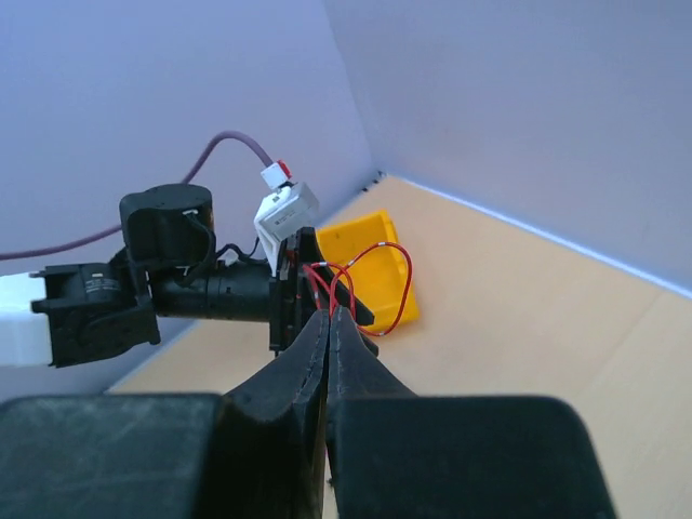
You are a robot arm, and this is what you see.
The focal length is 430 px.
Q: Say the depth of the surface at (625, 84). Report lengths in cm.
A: 40.6 cm
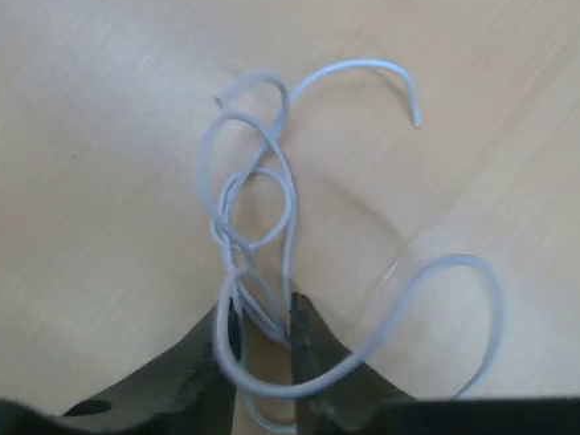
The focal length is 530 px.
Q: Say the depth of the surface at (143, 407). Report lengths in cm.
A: 7.2 cm
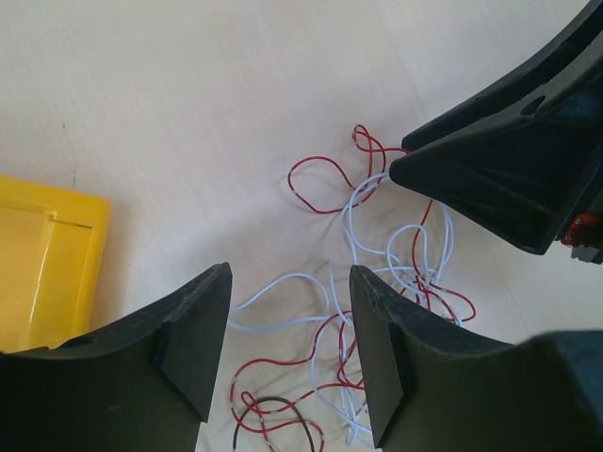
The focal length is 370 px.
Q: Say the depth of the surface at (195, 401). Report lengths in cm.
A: 10.4 cm
